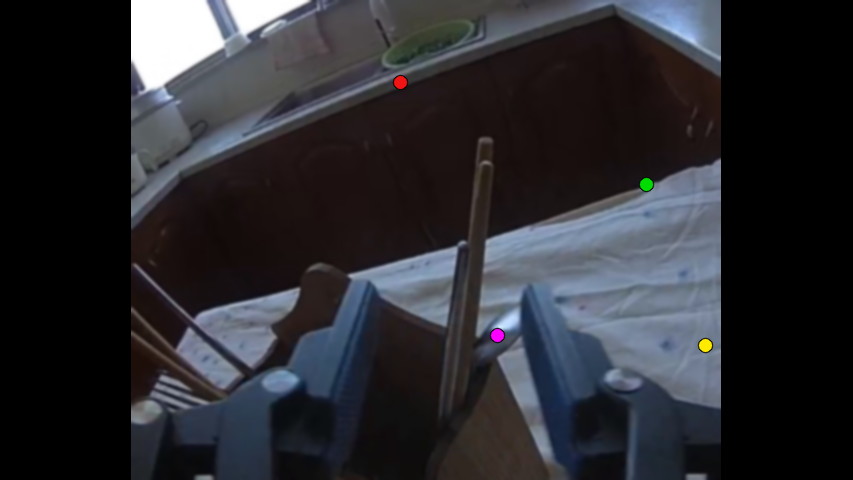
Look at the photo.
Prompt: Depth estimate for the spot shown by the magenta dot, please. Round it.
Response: 17 cm

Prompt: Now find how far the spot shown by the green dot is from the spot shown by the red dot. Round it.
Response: 76 cm

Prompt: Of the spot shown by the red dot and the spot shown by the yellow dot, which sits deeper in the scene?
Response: the spot shown by the red dot

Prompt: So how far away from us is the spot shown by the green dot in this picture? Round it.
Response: 125 cm

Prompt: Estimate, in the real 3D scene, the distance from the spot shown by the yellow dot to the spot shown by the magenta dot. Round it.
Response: 21 cm

